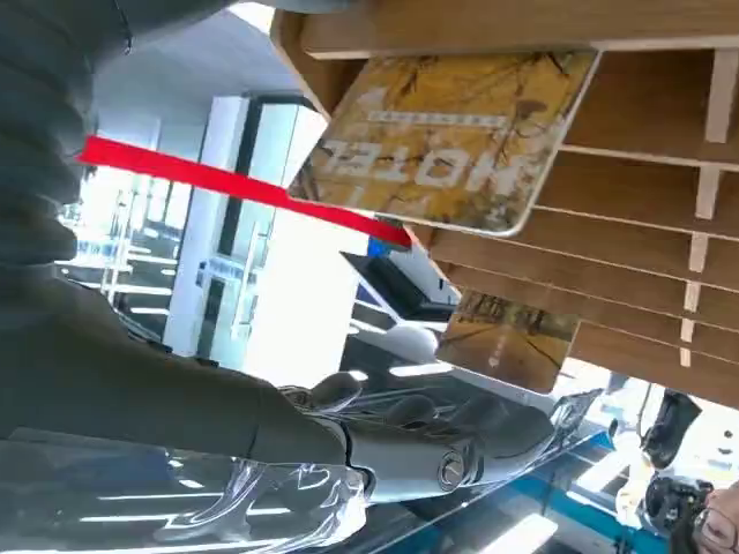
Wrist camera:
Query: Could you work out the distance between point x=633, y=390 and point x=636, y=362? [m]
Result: approximately 1.873m
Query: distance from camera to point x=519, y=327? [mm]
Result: approximately 200mm
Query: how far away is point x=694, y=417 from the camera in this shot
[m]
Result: approximately 1.678m
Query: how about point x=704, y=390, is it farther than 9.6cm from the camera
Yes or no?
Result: yes
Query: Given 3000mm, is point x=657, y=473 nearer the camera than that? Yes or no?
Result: yes
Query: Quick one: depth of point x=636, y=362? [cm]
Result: approximately 19.3cm
